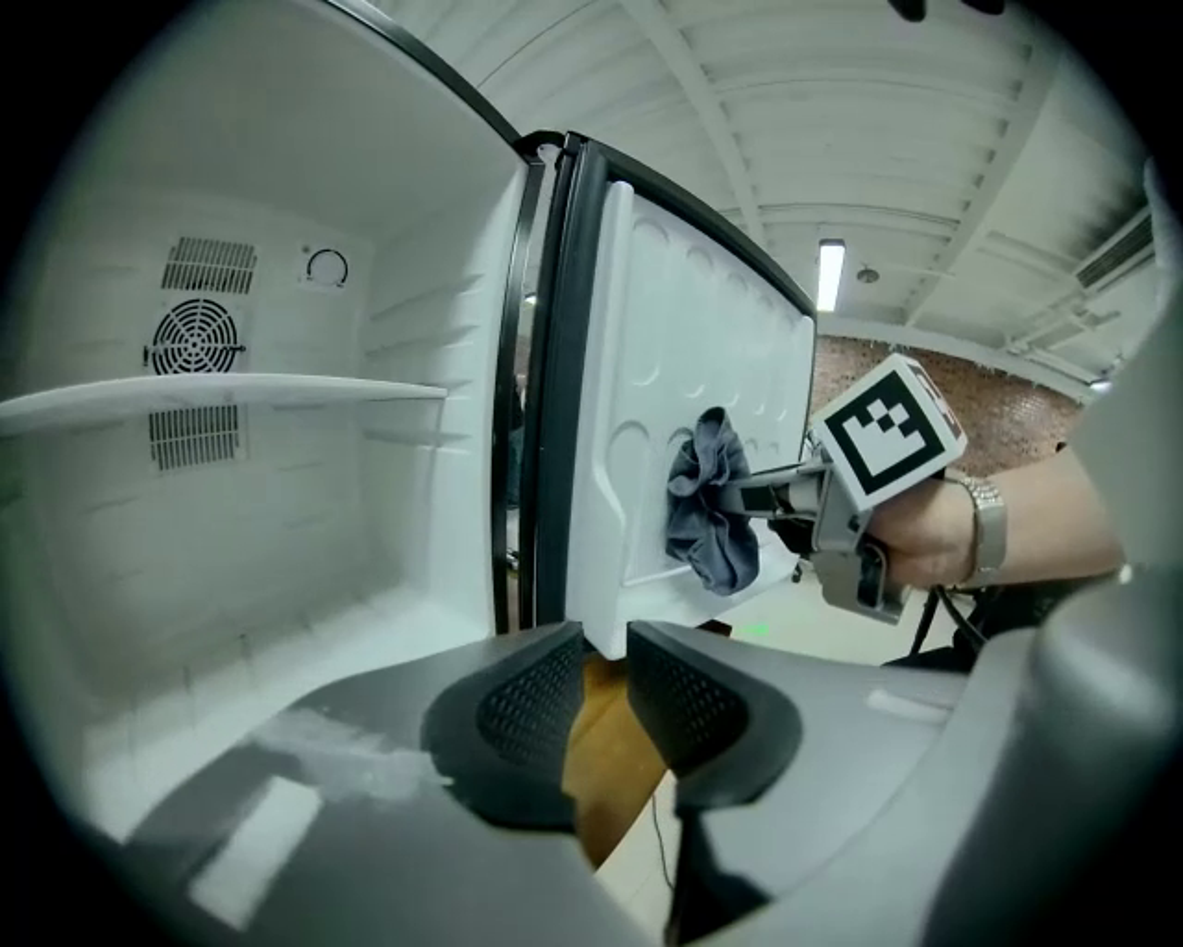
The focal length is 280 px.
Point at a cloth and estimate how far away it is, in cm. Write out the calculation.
Position in the image: (721, 548)
Opposite edges: (697, 420), (717, 593)
Apparent size = sqrt((717 - 697)^2 + (593 - 420)^2) = 174 px
Real size ≈ 16.7 cm
Distance from the camera = focal length * real size / apparent size = 280 * 16.7 / 174 = 26.9 cm
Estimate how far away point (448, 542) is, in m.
0.22
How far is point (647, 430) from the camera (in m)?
0.23
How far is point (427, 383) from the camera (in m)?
0.20
